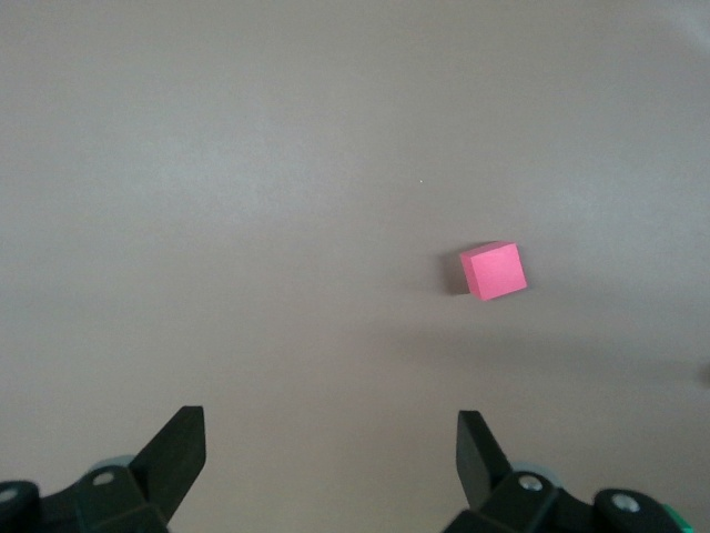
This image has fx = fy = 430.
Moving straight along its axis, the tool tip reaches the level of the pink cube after 38 centimeters.
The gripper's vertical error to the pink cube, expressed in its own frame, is 4 centimeters up.
